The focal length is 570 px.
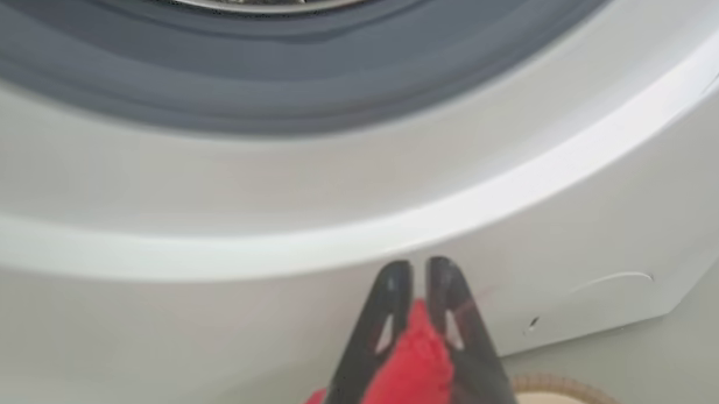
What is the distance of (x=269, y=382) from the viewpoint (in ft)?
1.390

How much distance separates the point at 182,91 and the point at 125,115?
0.026 metres

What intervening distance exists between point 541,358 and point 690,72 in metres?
0.323

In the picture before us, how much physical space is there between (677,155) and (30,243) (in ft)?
1.097

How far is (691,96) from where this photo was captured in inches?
11.02

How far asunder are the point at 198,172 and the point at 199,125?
0.030 m

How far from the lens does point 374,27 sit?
0.970 ft

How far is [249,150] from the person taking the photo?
278mm

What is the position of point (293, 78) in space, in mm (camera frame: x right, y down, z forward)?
(-29, -54, 265)

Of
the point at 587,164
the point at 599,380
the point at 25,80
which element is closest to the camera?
the point at 25,80

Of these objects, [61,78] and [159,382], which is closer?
[61,78]

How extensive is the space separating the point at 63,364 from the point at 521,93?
297 millimetres

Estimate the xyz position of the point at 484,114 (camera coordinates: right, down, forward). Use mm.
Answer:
(62, -44, 288)

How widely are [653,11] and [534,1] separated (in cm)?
6.2

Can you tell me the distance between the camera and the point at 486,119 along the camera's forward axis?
290 millimetres

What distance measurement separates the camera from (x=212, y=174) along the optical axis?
0.284m

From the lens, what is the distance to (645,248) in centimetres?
39.1

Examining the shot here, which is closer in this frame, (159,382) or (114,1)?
(114,1)

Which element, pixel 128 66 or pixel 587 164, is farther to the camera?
pixel 587 164

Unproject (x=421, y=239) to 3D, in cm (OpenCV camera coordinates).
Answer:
(3.5, 2.2, 32.8)

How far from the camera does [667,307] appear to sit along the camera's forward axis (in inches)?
19.37

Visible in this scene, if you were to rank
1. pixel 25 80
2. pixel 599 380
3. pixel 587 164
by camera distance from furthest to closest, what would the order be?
pixel 599 380 > pixel 587 164 > pixel 25 80

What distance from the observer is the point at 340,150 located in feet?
0.945
